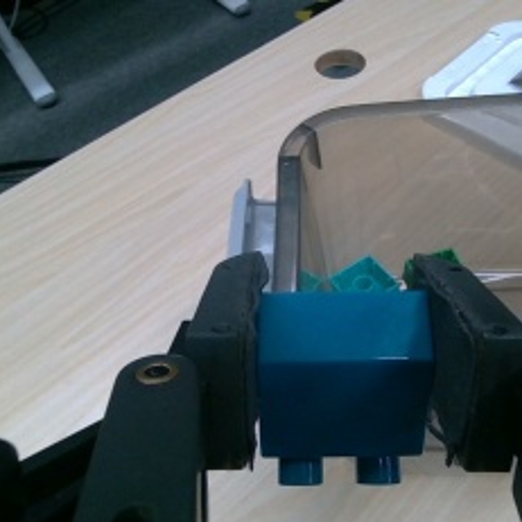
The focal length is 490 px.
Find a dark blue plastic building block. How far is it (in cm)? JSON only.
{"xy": [344, 369], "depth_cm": 9.1}
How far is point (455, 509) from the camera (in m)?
0.253
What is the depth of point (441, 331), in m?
0.090
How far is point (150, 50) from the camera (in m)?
1.670
